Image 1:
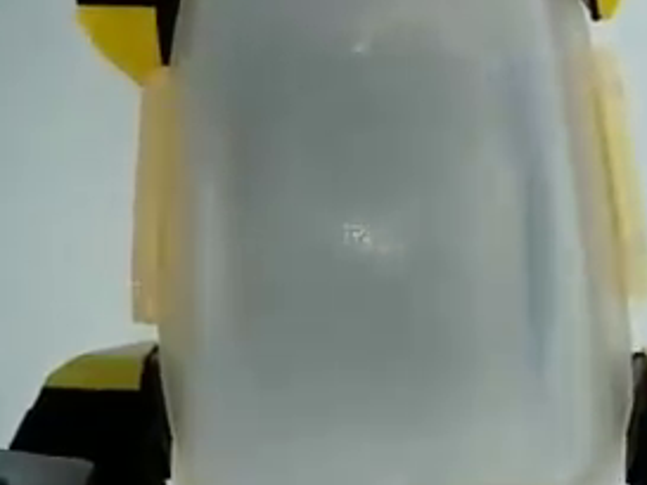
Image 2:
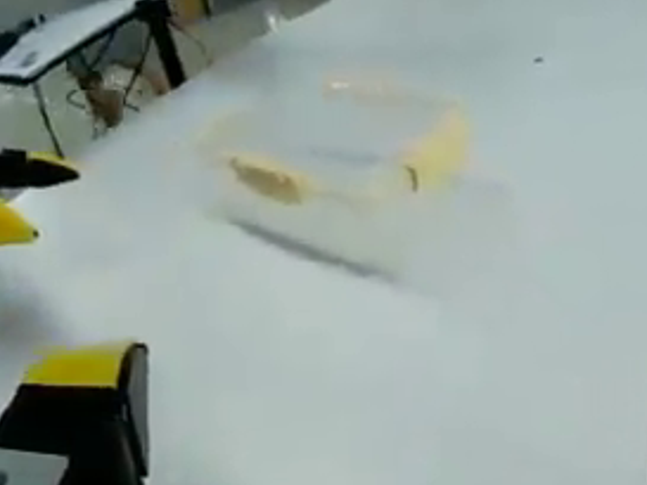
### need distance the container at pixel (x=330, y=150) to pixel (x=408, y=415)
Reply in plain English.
I get 272 mm.

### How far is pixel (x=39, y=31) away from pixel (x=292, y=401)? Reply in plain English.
About 809 mm.

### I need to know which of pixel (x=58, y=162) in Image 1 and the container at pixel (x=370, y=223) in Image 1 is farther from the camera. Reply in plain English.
I'd go with pixel (x=58, y=162) in Image 1.

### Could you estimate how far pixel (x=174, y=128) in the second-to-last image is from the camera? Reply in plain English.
143 mm, roughly.

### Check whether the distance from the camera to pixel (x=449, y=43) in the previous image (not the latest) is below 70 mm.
nope

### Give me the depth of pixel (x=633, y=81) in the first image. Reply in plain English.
Roughly 172 mm.

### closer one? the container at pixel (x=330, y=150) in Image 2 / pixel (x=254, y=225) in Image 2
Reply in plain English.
The nearer one is pixel (x=254, y=225) in Image 2.

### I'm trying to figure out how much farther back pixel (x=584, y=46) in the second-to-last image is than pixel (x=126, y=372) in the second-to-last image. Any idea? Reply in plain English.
Looks like 36 mm.

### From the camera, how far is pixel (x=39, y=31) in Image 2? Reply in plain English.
Around 731 mm.

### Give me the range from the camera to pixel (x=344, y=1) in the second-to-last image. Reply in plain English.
145 mm, roughly.

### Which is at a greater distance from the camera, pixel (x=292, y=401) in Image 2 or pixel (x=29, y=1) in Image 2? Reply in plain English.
My answer is pixel (x=29, y=1) in Image 2.

